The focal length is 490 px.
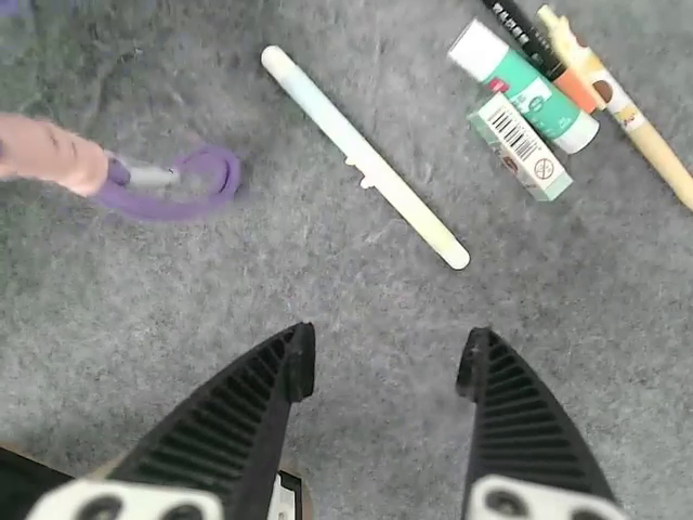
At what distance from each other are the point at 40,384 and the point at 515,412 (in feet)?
0.807

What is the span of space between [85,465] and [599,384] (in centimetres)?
28.5

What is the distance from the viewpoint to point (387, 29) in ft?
0.796

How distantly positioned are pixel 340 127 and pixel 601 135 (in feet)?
0.463

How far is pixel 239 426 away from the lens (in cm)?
9.4

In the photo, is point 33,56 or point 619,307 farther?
point 619,307

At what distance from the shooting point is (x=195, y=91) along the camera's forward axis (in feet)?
0.772

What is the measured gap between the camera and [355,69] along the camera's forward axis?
0.243 meters

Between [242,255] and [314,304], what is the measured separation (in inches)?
1.78

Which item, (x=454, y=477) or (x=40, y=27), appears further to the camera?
(x=454, y=477)

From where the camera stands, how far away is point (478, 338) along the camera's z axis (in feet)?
0.397

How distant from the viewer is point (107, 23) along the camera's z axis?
0.227 meters

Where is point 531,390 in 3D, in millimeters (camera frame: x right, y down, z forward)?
(36, 27, 101)

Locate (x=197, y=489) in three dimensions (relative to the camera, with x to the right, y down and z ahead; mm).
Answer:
(-26, 37, 79)

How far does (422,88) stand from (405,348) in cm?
13.6

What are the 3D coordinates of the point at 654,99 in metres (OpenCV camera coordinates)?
(0.160, -0.087, 0.263)

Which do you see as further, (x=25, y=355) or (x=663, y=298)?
(x=663, y=298)

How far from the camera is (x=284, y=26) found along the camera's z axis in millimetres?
237

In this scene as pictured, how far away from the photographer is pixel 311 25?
238 mm

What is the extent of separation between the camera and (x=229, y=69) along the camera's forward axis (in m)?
0.236

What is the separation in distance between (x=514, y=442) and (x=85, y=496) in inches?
2.75
